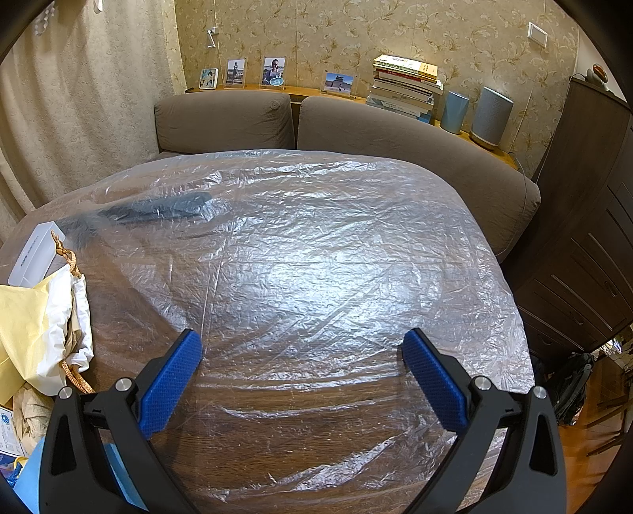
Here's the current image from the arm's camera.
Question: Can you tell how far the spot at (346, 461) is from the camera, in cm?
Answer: Close to 7.3 centimeters.

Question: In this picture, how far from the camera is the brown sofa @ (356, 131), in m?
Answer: I'd say 0.697 meters.

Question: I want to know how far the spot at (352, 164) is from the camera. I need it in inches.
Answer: 7.4 inches.

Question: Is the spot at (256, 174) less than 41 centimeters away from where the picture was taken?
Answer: yes

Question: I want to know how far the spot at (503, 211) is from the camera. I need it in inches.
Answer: Somewhere near 23.0 inches.

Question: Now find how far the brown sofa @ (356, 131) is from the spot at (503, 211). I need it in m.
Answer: They're about 0.554 meters apart.

